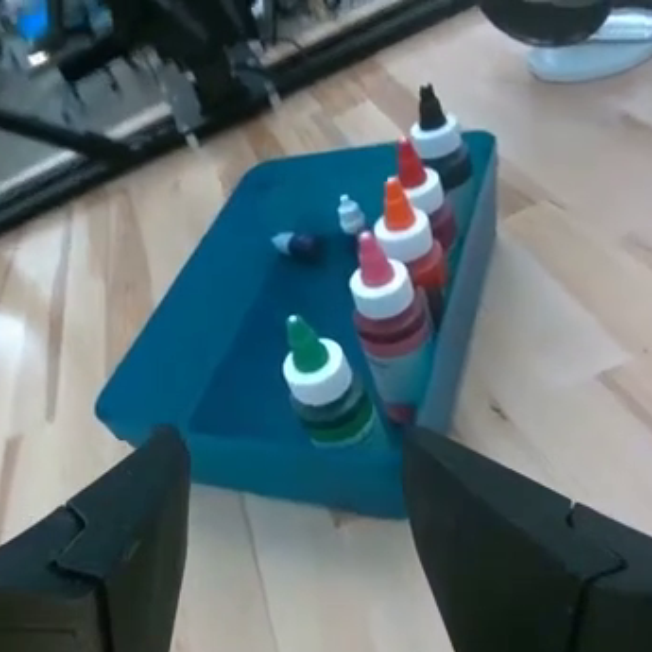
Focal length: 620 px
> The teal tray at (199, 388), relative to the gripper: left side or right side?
The answer is left.
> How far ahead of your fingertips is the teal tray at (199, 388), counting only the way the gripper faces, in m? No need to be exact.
About 0.29 m along the axis.
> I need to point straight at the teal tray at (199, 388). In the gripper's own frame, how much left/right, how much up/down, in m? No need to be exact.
It's 0.04 m to the left and 0.12 m down.
